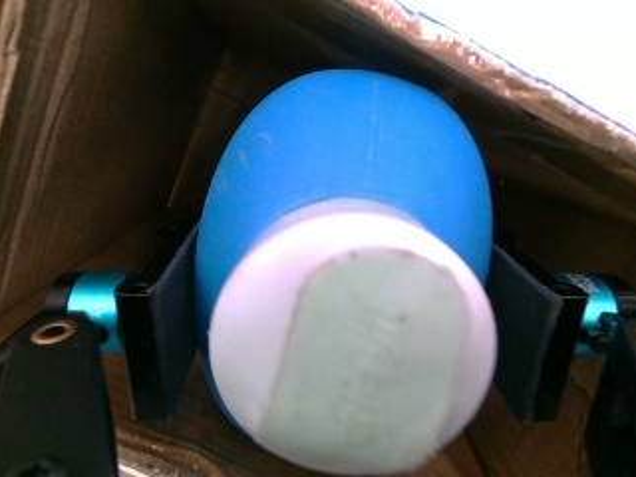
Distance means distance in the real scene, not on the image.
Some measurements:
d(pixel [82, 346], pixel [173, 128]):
6 in.
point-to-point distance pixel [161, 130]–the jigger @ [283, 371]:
Not visible.
